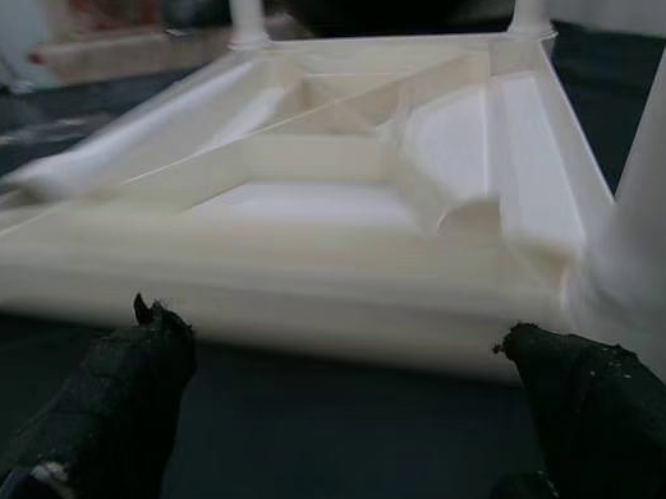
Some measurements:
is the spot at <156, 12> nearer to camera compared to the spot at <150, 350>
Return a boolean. false
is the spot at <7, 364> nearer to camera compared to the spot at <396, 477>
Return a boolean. false
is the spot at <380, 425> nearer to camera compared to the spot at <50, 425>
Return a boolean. false
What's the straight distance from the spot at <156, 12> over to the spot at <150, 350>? approximately 107.7 cm
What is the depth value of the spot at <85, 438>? approximately 6.0 cm
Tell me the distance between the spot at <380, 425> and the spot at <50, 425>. approximately 14.9 cm
